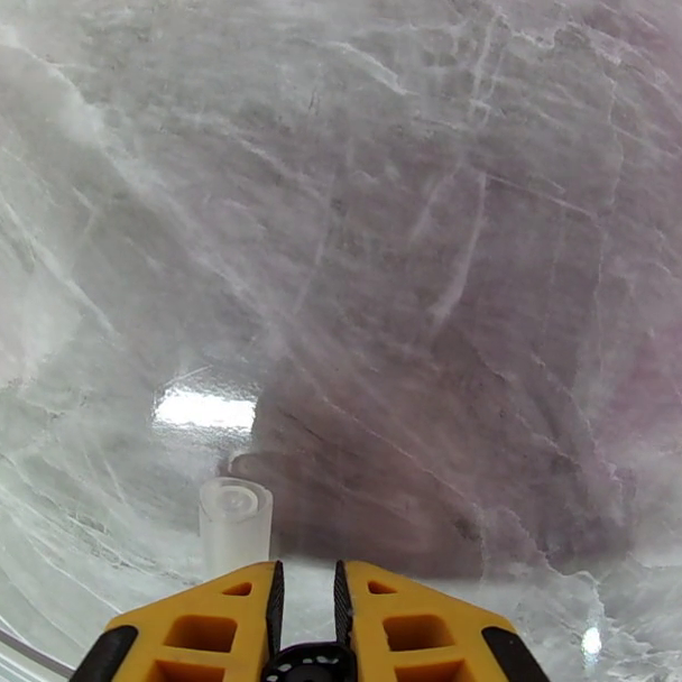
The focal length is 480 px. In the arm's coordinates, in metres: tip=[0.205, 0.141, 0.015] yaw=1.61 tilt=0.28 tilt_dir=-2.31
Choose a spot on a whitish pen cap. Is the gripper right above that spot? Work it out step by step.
Whitish pen cap: pixel (234, 518)
Where the gripper would land: (325, 548)
Offset right in the image ~ -0.019 m
Offset up in the image ~ 0.009 m
Image right, in the arm's axes = (cos(yaw), sin(yaw)) = (cos(1.61), sin(1.61)) = (-0.039, 0.999)
Image up, in the arm's axes = (-sin(yaw), cos(yaw)) = (-0.999, -0.039)
Move = offset right * image right + offset up * image up = -0.019 * (-0.039, 0.999) + 0.009 * (-0.999, -0.039) = (-0.008, -0.019) m
Goal = tip + move = (0.205, 0.141) + (-0.008, -0.019) = (0.197, 0.122) m
Length of the move = sqrt((-0.008)**2 + (-0.019)**2) = 0.021 m
Lined up (within 0.02 m)? 0.021 >= 0.02, so no
